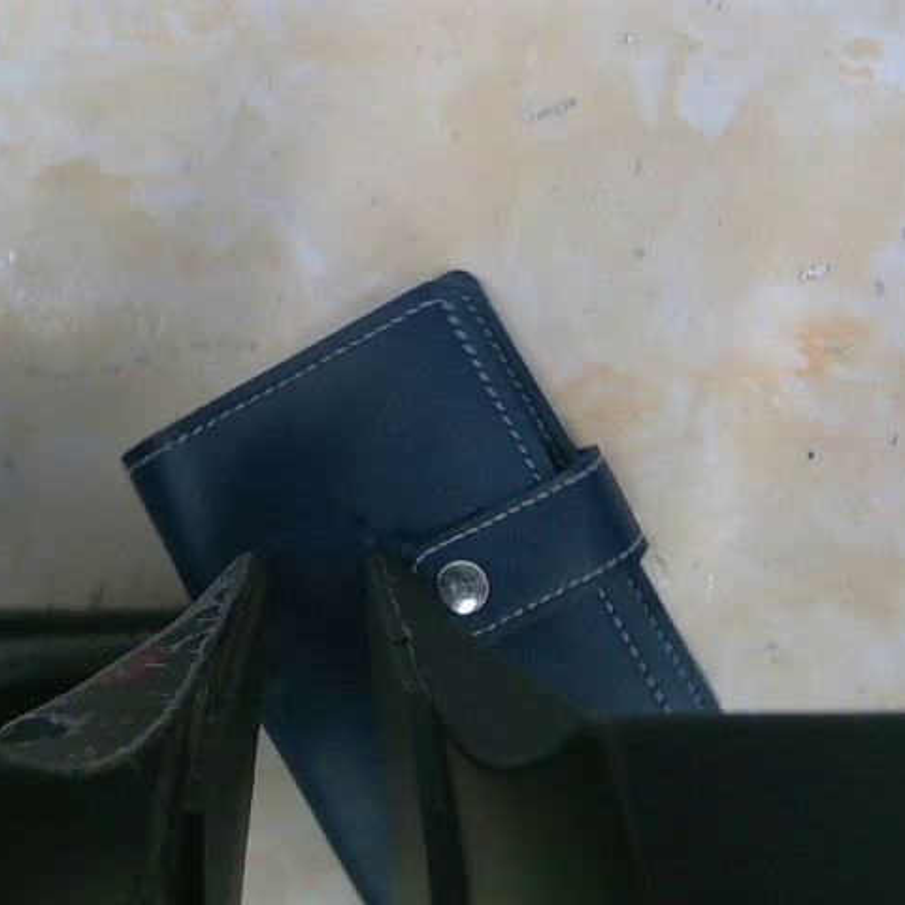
Query: Work out how far the gripper fingertips are from the silver stud seen at (460,579). (in millimetres)
Result: 26
Query: Along the approach direction, how far must the gripper still advance to reach the blue wallet seen at (389,447)? (in millimetres)
Result: 22
Query: Does the blue wallet seen at (389,447) lie on the left-hand or right-hand side of the gripper?
Result: right
